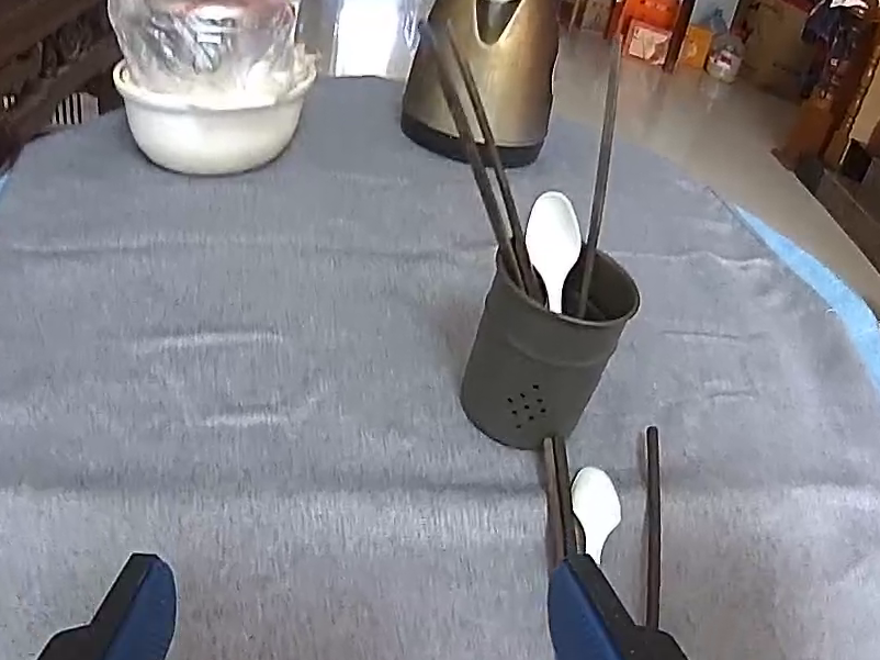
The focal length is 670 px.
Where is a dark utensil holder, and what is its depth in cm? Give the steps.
Location: (537, 364)
Edge pixels: (478, 327), (605, 364)
Span in pixels = sqrt((605 - 478)^2 + (364 - 327)^2) = 132 px
Physical span: about 7.2 cm
Depth = focal length * physical span / span in pixels = 670 * 7.2 / 132 = 36.5 cm
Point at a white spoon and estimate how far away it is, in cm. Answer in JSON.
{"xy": [591, 492], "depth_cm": 35.3}
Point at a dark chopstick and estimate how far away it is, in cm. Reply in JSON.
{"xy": [512, 269], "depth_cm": 34.7}
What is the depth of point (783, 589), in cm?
32.9
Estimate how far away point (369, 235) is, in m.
0.522
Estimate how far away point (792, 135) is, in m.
2.641
